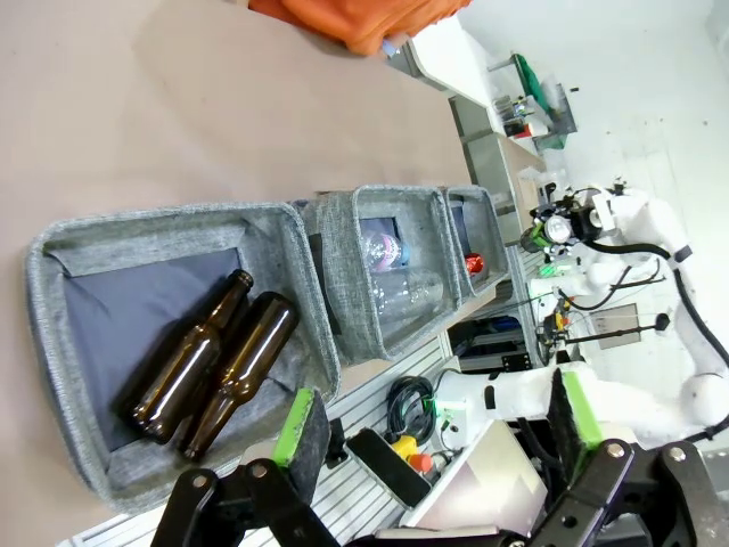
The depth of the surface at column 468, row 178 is 1112 mm.
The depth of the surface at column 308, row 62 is 629 mm.
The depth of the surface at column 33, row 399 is 256 mm.
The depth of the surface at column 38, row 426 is 253 mm.
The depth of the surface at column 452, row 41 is 1331 mm.
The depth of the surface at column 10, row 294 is 256 mm.
